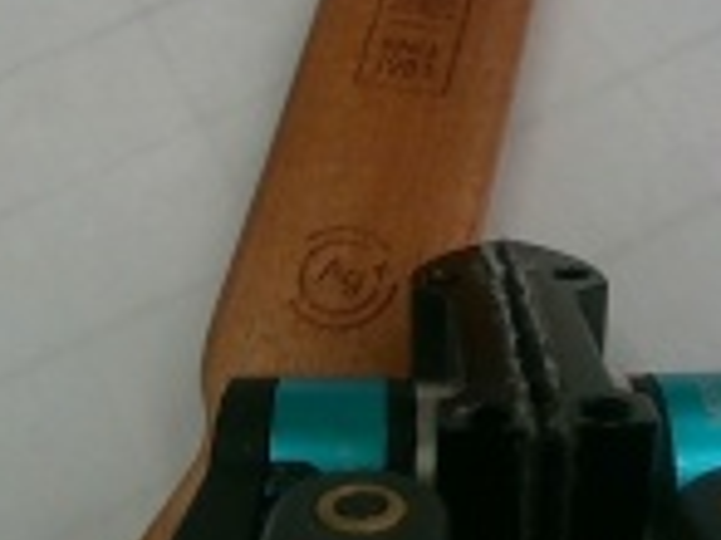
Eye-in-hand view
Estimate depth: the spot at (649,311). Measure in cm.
11.5 cm.

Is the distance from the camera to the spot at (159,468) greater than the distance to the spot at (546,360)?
Yep.

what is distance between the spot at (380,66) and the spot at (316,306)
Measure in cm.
3.6 cm.

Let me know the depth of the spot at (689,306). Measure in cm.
11.4 cm.

